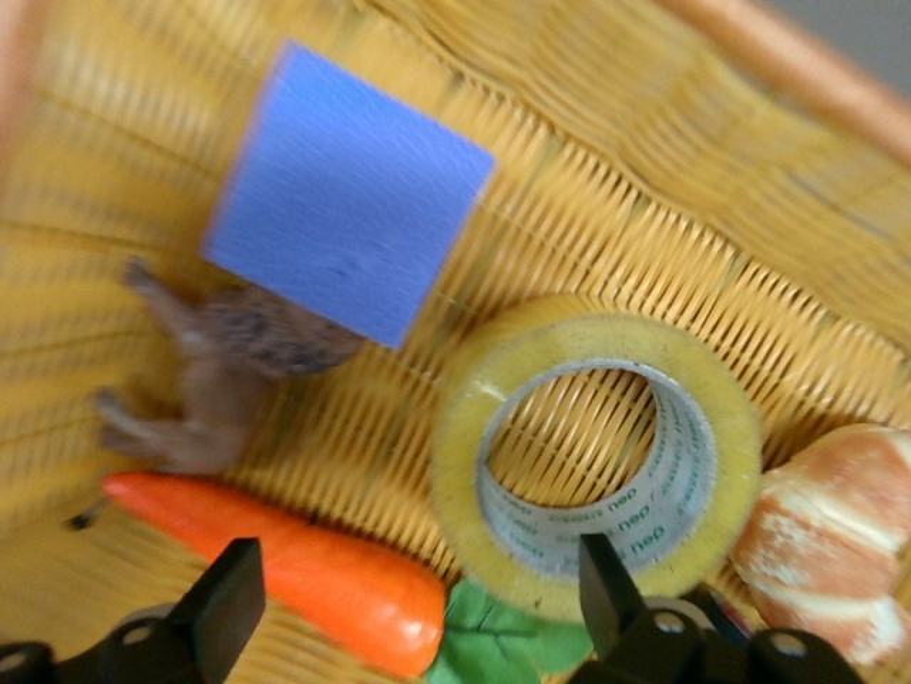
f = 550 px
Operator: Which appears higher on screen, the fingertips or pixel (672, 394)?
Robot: Pixel (672, 394)
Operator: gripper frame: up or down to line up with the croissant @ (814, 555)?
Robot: Down
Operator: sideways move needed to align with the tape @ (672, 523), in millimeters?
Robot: 89 millimeters right
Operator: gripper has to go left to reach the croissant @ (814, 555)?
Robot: No
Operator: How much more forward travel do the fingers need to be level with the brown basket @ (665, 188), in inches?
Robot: 2.0 inches
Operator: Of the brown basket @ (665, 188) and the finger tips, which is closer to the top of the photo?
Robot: The brown basket @ (665, 188)
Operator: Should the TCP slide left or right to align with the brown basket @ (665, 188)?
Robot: Right
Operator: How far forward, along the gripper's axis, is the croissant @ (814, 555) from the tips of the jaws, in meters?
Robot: 0.030 meters
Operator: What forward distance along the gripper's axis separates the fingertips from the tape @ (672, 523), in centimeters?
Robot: 3.5 centimeters
